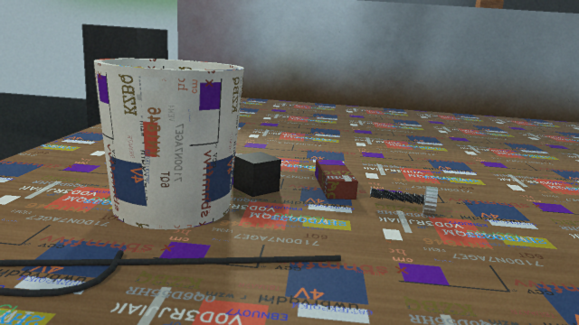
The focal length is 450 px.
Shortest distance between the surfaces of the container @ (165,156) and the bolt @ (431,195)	4.7 in
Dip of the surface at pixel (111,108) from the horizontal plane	86°
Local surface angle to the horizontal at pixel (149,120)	86°
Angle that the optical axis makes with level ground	16°
